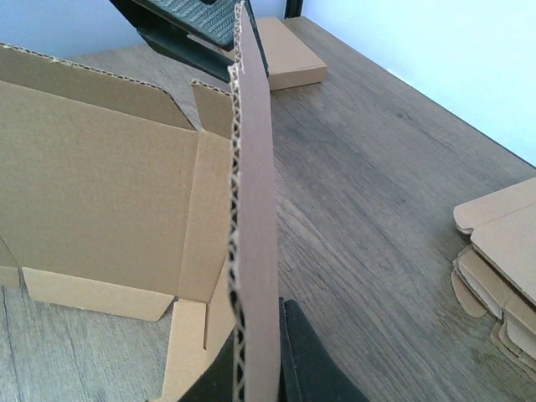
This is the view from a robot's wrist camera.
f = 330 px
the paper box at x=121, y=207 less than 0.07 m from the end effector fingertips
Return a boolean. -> false
